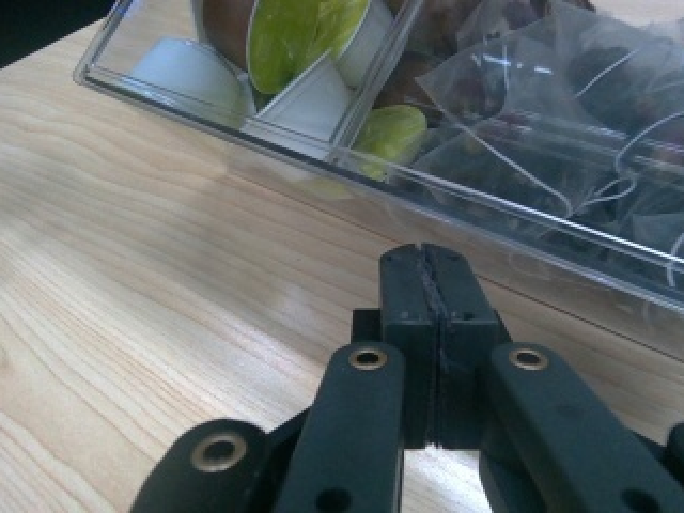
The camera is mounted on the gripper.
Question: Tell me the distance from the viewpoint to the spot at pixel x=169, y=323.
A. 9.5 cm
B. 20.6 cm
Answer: B. 20.6 cm

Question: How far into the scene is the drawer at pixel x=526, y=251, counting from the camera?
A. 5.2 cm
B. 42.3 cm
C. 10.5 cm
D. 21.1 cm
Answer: C. 10.5 cm

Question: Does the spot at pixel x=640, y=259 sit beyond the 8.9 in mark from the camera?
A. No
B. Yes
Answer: A. No

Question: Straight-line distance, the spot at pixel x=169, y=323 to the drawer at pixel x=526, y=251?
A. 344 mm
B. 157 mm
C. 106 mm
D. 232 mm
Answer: B. 157 mm

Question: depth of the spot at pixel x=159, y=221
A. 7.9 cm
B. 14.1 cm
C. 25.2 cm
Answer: C. 25.2 cm

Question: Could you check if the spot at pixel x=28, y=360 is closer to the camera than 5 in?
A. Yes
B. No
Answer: B. No

